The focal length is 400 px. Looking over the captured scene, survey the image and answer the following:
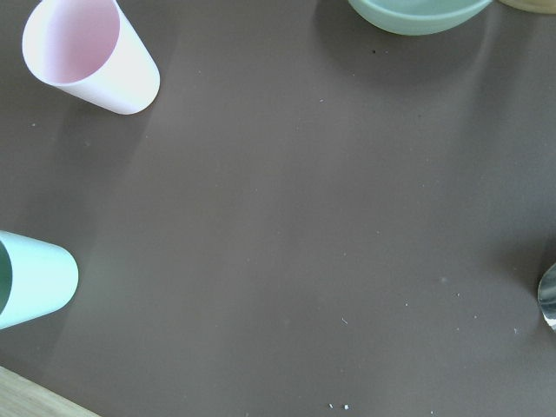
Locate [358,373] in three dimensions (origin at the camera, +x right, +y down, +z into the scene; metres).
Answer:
(0.058, 0.121, 0.293)

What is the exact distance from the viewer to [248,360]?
0.31 meters

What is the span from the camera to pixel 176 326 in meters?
0.32

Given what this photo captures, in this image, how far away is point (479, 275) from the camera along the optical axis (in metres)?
0.29

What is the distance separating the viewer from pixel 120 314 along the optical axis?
0.33m

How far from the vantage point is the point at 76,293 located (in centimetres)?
33.6

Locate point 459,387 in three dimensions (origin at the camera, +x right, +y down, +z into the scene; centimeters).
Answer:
(12.6, 12.6, 28.1)

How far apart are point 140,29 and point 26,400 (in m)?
0.33

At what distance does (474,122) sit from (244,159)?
181 millimetres

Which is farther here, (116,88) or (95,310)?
(95,310)

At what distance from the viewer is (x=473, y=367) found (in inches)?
11.10

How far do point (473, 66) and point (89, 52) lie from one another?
31.0 centimetres

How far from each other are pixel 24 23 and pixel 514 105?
1.459 feet

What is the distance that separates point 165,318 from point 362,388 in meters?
0.16

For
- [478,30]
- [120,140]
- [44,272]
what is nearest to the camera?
[44,272]

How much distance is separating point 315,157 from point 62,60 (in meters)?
0.21

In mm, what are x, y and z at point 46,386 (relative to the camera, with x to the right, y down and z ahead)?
(-191, 147, 328)

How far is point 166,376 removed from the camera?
31.4 centimetres

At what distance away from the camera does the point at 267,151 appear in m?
0.33

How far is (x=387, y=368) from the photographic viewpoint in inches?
11.43

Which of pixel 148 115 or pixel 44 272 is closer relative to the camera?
pixel 44 272

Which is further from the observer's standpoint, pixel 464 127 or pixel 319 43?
pixel 319 43

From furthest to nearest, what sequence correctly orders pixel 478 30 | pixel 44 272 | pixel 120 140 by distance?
pixel 120 140
pixel 478 30
pixel 44 272
